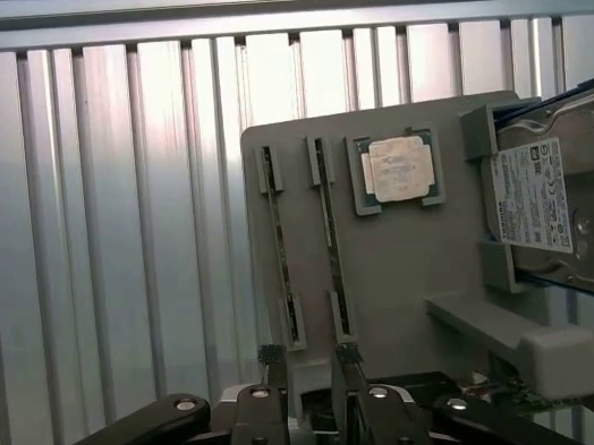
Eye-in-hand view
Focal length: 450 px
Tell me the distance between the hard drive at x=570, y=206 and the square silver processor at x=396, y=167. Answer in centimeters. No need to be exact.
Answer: I get 11 centimeters.
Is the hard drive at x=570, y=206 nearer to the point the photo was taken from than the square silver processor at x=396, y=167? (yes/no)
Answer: Yes
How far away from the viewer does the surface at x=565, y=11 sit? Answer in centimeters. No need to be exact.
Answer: Roughly 34 centimeters.
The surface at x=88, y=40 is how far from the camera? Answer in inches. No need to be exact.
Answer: The surface at x=88, y=40 sits about 13 inches away.
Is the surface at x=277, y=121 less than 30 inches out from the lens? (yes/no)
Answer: Yes
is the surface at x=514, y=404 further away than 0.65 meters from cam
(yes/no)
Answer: No
